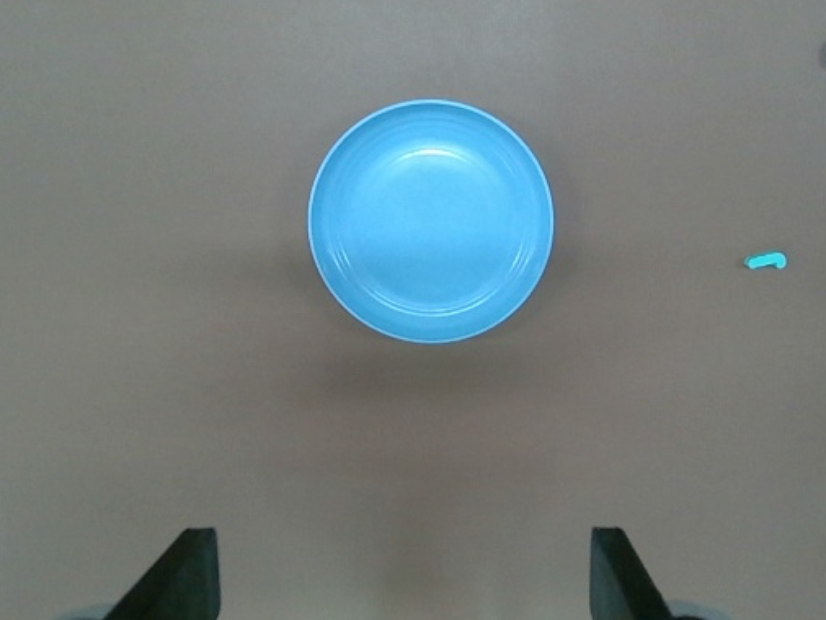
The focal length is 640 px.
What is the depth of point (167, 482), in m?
0.595
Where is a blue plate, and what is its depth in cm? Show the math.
Position in the image: (431, 204)
Edges: (309, 221), (552, 221)
Apparent size = 552 - 309 = 243 px
Actual size ≈ 19.6 cm
Distance from the camera = focal length * actual size / apparent size = 640 * 19.6 / 243 = 51.6 cm
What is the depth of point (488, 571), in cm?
63.1
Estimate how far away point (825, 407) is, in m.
0.589
